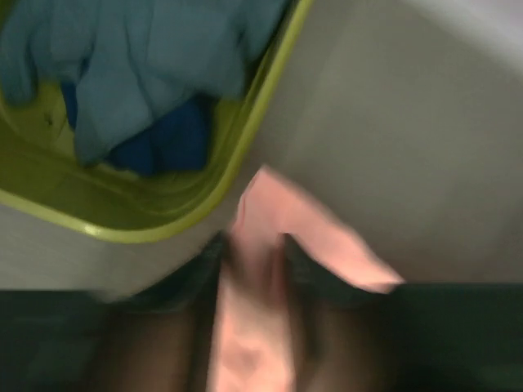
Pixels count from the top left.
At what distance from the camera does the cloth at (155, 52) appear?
27.1cm.

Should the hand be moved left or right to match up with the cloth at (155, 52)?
Left.

